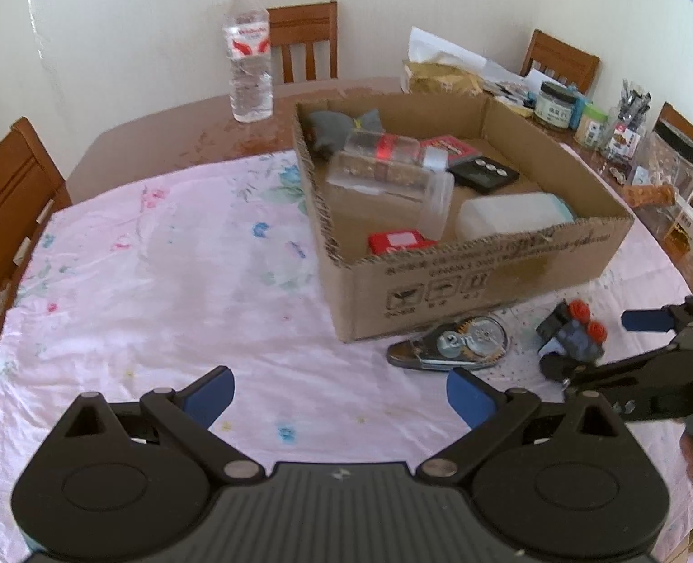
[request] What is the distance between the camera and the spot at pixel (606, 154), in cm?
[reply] about 42.7 centimeters
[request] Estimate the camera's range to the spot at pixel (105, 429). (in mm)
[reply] about 63 millimeters
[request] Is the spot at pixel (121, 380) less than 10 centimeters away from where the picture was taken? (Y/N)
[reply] N
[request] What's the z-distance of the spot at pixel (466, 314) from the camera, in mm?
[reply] about 222 millimeters
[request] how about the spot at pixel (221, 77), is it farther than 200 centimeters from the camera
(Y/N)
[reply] N
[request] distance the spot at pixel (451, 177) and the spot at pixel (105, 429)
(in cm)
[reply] about 23.6 centimeters
